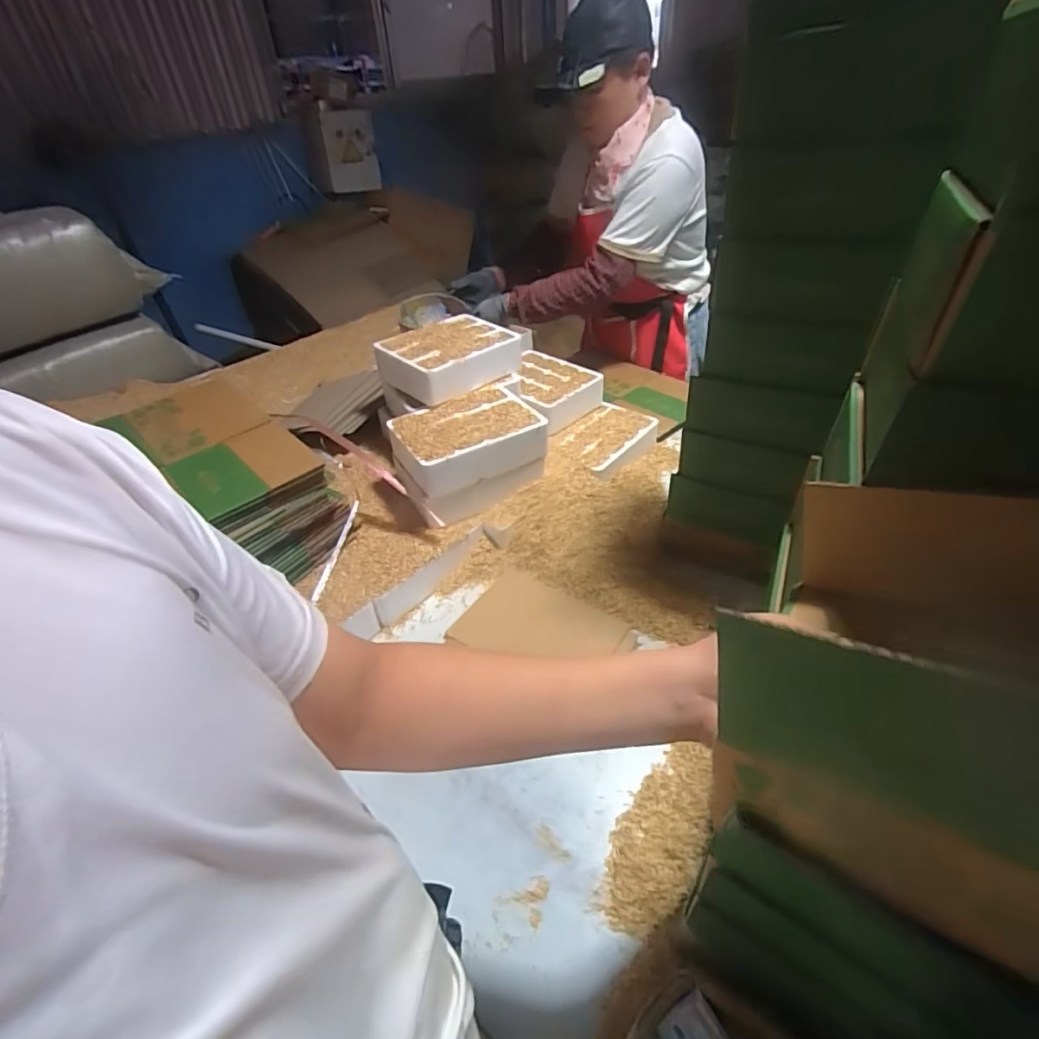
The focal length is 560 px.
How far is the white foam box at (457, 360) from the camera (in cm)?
112.3
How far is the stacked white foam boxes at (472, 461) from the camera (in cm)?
102.9
